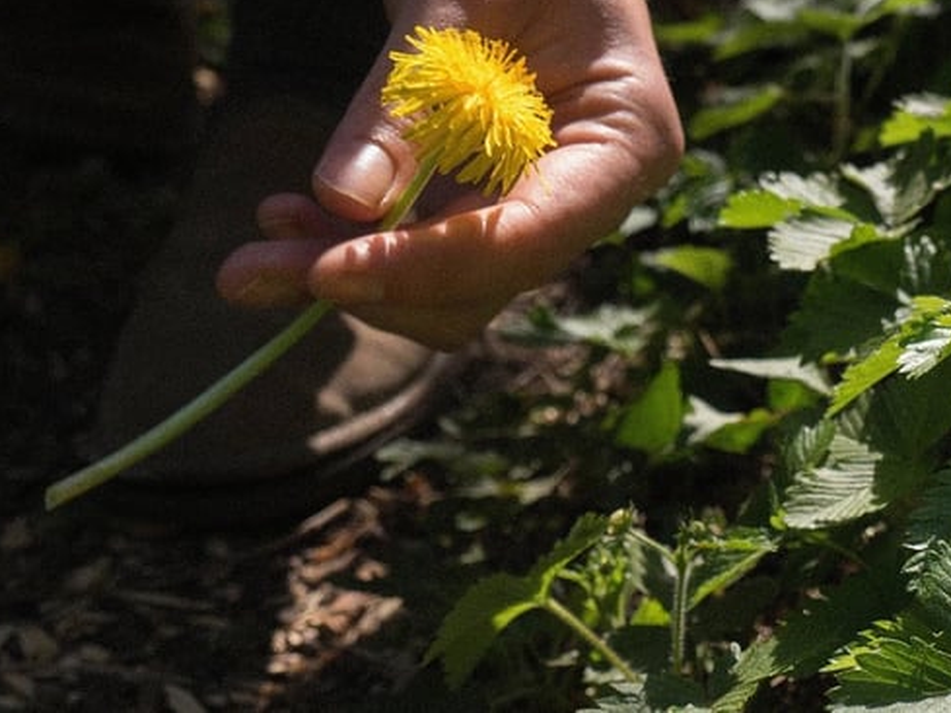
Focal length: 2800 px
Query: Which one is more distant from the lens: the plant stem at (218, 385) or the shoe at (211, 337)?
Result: The shoe.
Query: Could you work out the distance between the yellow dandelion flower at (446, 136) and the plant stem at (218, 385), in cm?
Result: Roughly 10.4 cm in a straight line.
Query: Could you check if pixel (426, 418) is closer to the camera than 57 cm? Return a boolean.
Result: false
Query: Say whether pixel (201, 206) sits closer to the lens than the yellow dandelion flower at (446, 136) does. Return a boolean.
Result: false
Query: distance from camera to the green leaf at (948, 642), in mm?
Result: The green leaf at (948, 642) sits about 639 mm away.
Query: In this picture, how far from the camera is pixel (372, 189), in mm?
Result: Its depth is about 710 mm.
